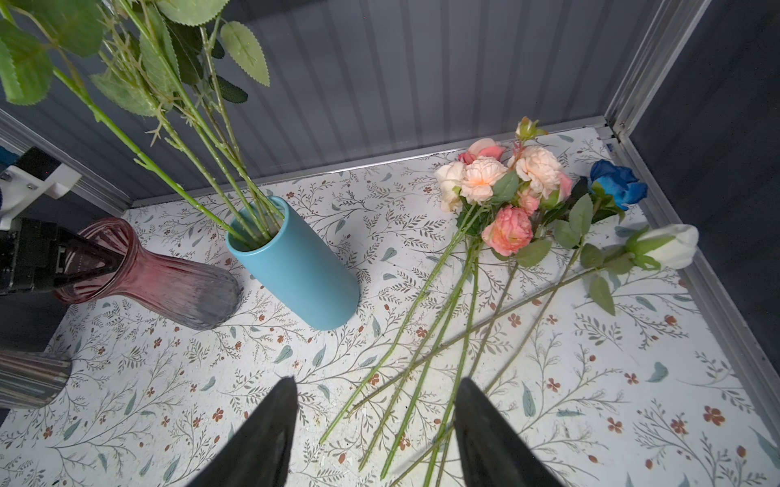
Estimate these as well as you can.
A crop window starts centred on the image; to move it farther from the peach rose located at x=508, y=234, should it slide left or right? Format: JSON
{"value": "left"}
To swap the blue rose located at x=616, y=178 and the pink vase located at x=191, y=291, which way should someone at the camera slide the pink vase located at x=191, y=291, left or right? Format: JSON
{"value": "right"}
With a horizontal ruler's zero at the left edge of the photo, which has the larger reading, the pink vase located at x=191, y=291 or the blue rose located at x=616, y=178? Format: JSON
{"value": "the blue rose"}
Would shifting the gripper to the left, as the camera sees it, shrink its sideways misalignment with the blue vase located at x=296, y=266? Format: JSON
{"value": "yes"}
